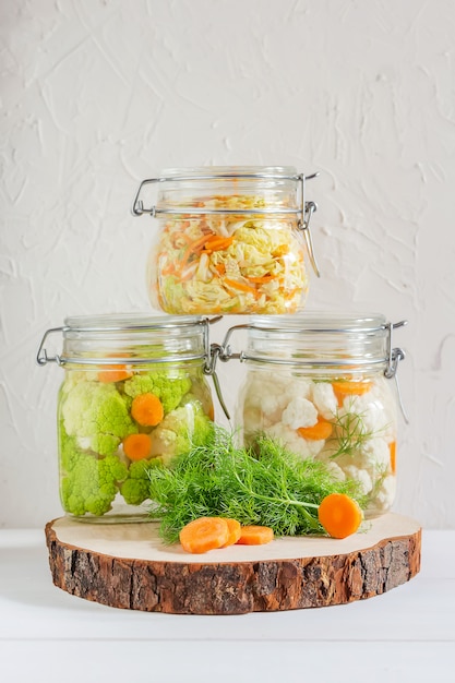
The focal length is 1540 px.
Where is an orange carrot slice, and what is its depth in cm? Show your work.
Location: (204, 535)
Edge pixels: (180, 541), (227, 528)
Apparent size = √((227 - 180)² + (541 - 528)²) = 49 px
Real size ≈ 3.1 cm
Depth = focal length · real size / apparent size = 1540 · 3.1 / 49 = 97.4 cm
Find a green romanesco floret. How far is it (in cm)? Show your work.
Location: (96, 416)
Edge pixels: (70, 390), (119, 443)
Apparent size = √((119 - 70)² + (443 - 390)²) = 72 px
Real size ≈ 4.9 cm
Depth = focal length · real size / apparent size = 1540 · 4.9 / 72 = 104.8 cm
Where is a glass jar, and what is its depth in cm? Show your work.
Location: (127, 408)
Edge pixels: (92, 519), (155, 319)
Apparent size = √((155 - 92)² + (519 - 319)²) = 210 px
Real size ≈ 14.4 cm
Depth = focal length · real size / apparent size = 1540 · 14.4 / 210 = 105.6 cm
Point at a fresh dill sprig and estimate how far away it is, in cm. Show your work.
Location: (242, 488)
Edge pixels: (151, 486), (358, 490)
Apparent size = √((358 - 151)² + (490 - 486)²) = 207 px
Real size ≈ 13.8 cm
Depth = focal length · real size / apparent size = 1540 · 13.8 / 207 = 102.7 cm
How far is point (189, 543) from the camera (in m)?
0.964
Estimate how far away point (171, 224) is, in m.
1.055
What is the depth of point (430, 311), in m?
1.222
